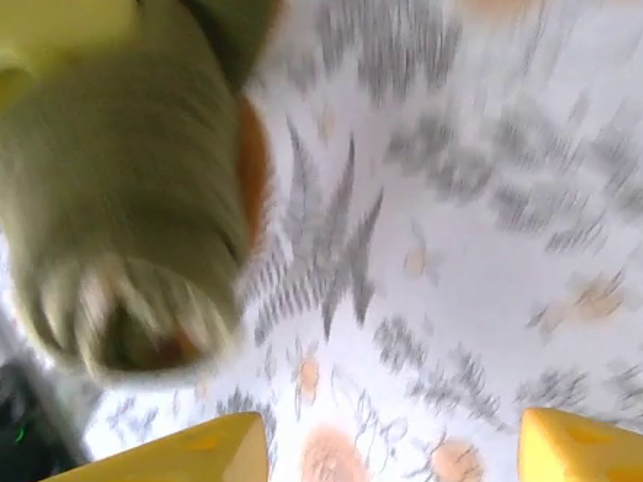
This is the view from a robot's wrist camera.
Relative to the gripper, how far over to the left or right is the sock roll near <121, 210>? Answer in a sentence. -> Relative to the jaws, the side-to-side position of the sock roll near <121, 210> is 1.9 in left.
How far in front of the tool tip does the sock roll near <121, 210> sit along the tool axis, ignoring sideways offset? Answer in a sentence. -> The fingertips would come level with the sock roll near <121, 210> after a forward move of 0.9 in.
